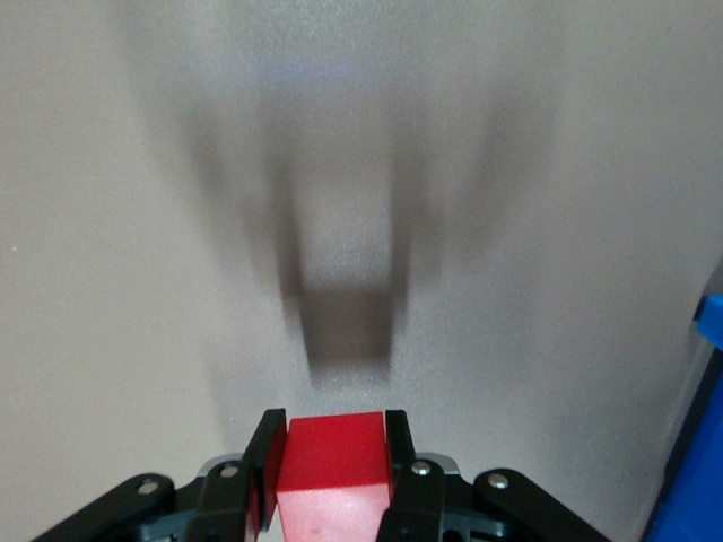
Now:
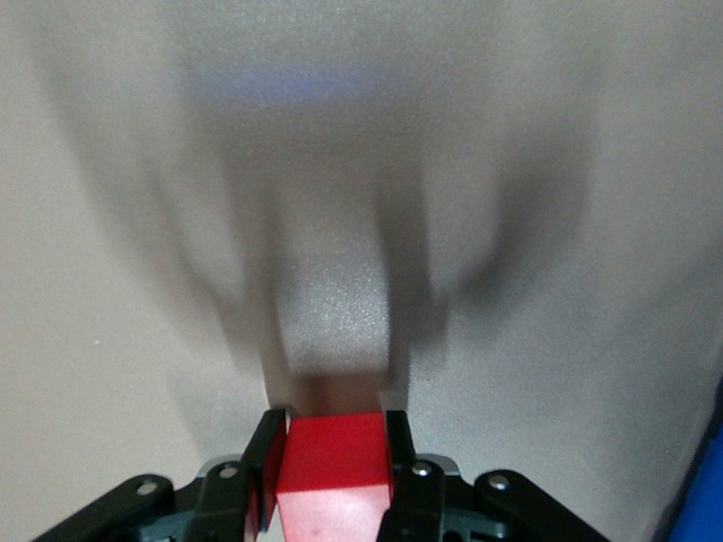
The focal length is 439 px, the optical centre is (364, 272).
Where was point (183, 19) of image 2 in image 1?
[339, 237]
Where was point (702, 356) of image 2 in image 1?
[653, 446]
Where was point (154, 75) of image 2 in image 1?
[313, 265]
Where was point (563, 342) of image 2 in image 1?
[558, 433]
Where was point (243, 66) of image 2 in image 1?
[371, 263]
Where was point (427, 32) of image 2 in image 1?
[487, 252]
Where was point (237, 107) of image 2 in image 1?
[363, 285]
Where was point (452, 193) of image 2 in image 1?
[492, 340]
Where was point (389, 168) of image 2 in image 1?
[454, 324]
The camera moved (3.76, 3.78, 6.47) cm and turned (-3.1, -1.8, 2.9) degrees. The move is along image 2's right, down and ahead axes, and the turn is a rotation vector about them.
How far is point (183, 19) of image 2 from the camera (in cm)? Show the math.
Same point in image 1: (339, 237)
Lens distortion: small
Without the rotation = (339, 237) rotated by (3.1, 1.8, -2.9) degrees = (350, 214)
Shift in y = 214 - 19 = 195 px
Pixels from centre = 214 - 272 = -58 px
Depth = (focal length * move down - pixels from centre * move ahead) / shift = (439 * 3.78 - (-58) * 6.47) / 195 = (1659.42 - (-375.26)) / 195 = 2034.68 / 195 = 10.4 cm
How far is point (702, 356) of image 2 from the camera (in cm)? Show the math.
Same point in image 1: (653, 446)
Lens distortion: small
Without the rotation = (653, 446) rotated by (3.1, 1.8, -2.9) degrees = (675, 407)
Shift in y = 407 - 356 = 51 px
Pixels from centre = 407 - 272 = 135 px
Depth = (focal length * move down - pixels from centre * move ahead) / shift = (439 * 3.78 - 135 * 6.47) / 51 = (1659.42 - 873.45) / 51 = 785.97 / 51 = 15.4 cm
